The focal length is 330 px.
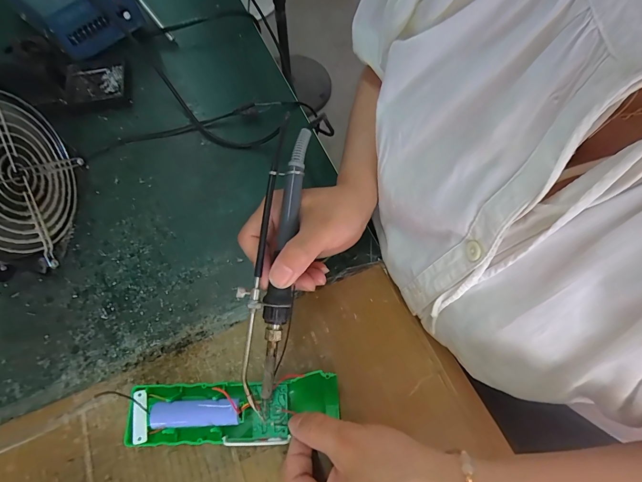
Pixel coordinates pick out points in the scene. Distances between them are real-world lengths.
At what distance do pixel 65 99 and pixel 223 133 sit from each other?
163mm

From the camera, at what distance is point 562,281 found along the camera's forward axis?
0.176 meters

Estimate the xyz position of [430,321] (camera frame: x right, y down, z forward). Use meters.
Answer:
(0.086, 0.063, 0.260)

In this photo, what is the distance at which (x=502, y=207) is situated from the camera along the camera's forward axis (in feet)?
0.615

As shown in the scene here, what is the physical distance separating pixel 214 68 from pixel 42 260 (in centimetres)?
31.9

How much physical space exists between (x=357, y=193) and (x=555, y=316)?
0.155 metres

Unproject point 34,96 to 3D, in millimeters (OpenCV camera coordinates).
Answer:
(-285, -143, 330)

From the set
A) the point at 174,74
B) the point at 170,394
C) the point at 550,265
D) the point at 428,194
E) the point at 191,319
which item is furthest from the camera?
the point at 174,74

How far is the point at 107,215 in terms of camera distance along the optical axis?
339 mm

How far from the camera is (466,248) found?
21.6cm

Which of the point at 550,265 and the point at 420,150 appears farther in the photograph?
the point at 420,150

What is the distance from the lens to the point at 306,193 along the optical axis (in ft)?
0.838

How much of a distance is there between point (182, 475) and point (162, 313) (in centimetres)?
13.0

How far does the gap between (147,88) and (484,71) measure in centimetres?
36.4

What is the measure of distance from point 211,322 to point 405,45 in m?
0.269

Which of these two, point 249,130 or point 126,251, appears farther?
point 249,130

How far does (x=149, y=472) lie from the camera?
0.251 metres

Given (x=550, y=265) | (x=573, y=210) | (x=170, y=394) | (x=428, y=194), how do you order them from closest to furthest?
(x=573, y=210) < (x=550, y=265) < (x=428, y=194) < (x=170, y=394)

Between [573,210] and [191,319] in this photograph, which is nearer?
[573,210]

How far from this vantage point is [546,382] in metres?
0.220

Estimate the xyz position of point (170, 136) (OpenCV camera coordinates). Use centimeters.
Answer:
(-17.2, -11.9, 37.9)

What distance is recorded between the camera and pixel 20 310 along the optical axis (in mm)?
298

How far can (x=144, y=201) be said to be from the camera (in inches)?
13.70
